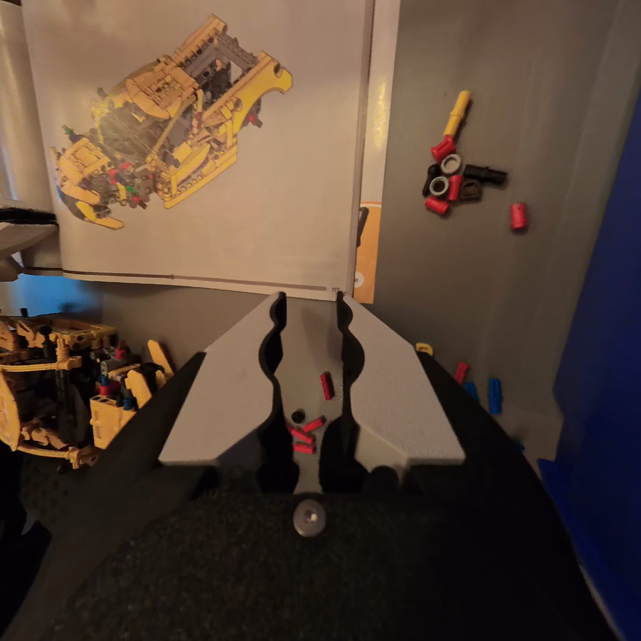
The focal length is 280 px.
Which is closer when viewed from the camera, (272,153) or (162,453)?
(162,453)

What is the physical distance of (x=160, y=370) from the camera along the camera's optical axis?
0.213 m

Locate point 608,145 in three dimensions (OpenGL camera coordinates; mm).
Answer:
(104, 63, -105)

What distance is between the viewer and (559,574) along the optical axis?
46mm

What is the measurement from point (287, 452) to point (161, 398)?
13.1 centimetres

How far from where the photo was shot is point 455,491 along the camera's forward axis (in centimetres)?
5.7

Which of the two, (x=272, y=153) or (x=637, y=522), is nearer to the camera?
(x=637, y=522)

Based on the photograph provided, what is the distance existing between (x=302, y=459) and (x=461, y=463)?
0.473 feet

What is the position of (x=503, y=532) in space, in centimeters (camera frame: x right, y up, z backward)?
(3.3, -3.9, -5.1)

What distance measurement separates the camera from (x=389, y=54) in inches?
5.04

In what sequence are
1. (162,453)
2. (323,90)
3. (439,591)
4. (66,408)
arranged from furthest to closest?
(66,408) > (323,90) > (162,453) > (439,591)

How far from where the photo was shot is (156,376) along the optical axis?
21.3 centimetres

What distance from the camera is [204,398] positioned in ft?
0.252

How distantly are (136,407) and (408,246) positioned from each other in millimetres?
216

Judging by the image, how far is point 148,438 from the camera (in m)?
0.066

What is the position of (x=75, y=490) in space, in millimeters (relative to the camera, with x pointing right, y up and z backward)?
(-271, -187, -299)

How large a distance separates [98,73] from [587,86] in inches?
10.32

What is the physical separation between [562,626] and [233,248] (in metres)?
0.189

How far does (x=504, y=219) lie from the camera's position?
121mm

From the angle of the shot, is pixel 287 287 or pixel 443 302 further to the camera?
pixel 287 287

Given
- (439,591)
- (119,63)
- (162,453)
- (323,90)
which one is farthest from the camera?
(119,63)

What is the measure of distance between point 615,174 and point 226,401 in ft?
0.508

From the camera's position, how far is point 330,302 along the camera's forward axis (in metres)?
0.160
